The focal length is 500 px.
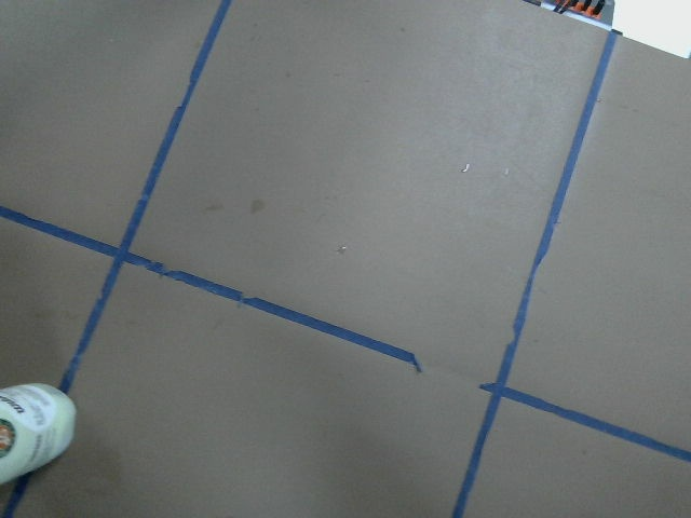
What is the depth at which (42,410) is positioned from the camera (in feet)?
1.38

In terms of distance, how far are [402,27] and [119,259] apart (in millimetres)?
375

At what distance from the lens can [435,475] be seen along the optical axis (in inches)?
18.59

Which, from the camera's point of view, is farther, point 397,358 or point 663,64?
point 663,64

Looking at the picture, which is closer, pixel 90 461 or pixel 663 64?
pixel 90 461

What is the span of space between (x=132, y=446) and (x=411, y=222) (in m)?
0.34

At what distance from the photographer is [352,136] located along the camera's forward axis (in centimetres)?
51.1

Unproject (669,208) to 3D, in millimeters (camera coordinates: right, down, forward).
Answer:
(332, -50, 512)

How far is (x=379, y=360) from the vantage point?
0.48 m

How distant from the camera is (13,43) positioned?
0.51m

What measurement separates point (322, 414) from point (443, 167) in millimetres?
273

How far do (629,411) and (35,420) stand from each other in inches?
21.19

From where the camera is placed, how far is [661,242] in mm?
508

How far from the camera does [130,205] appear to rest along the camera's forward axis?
49.5 cm

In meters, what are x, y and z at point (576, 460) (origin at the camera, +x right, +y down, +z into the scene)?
(0.220, 0.195, 0.479)

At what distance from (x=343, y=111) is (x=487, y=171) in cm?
15.9

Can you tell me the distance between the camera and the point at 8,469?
1.249 ft

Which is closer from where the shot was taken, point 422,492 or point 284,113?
point 422,492

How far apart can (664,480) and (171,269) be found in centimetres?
52.0

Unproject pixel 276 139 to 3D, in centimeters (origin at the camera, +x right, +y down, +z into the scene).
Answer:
(-7.1, -12.0, 50.8)

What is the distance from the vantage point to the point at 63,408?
0.44 m
